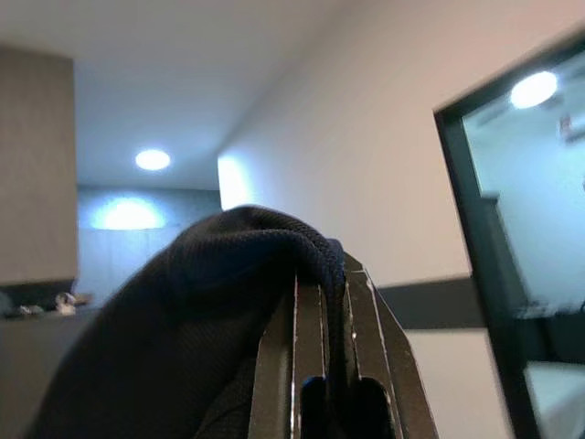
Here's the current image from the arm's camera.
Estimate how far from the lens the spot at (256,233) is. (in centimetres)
~8.8 centimetres.

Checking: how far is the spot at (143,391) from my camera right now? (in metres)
~0.094 metres.

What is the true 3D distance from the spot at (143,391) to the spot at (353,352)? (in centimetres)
~5.9 centimetres.

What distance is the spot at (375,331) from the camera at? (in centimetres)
~7.0 centimetres.

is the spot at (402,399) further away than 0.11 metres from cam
No.

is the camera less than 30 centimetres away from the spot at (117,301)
Yes.

